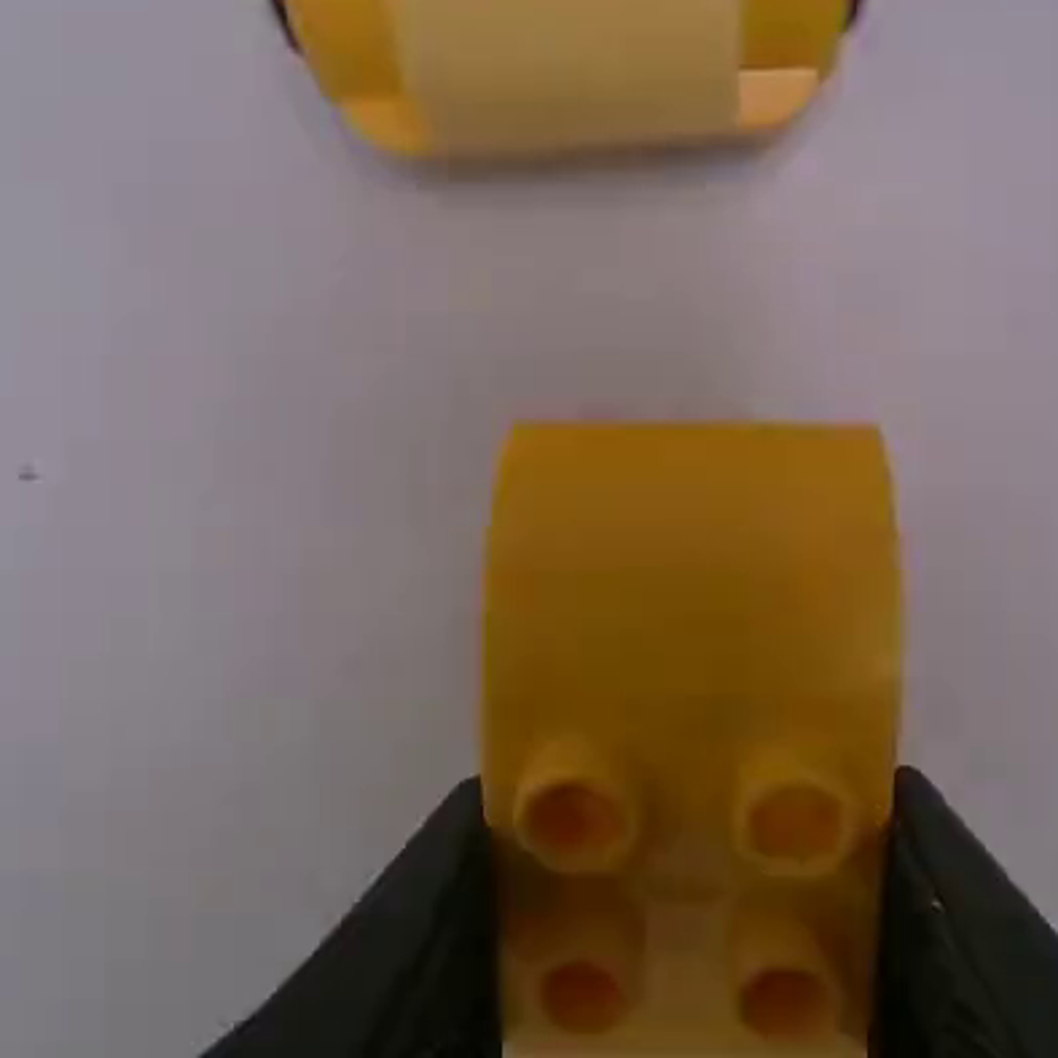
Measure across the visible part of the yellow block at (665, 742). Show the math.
Physical span ~ 3.2 cm
Edge pixels: (483, 741), (894, 745)
Span in pixels = sqrt((894 - 483)**2 + (745 - 741)**2) = 411 px
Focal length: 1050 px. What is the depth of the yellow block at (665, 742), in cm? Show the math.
Depth = focal length * physical span / span in pixels = 1050 * 3.2 / 411 = 8.2 cm
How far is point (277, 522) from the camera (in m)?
0.137
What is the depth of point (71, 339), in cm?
13.2
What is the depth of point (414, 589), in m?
0.139
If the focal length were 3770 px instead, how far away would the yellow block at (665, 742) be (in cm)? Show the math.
Depth = focal length * physical span / span in pixels = 3770 * 3.2 / 411 = 29.4 cm
